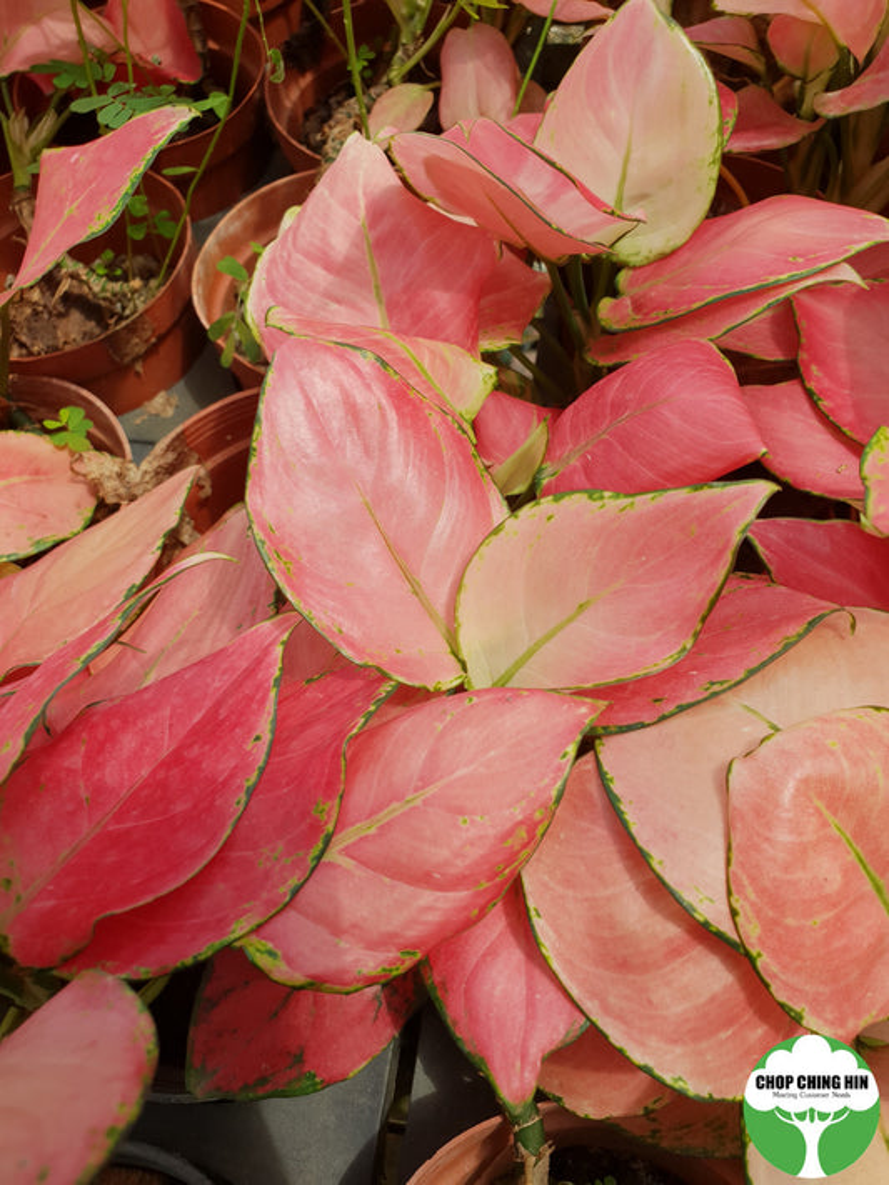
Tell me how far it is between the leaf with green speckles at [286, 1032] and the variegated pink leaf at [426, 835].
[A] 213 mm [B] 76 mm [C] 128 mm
[C]
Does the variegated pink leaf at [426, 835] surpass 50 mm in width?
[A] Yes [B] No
[A]
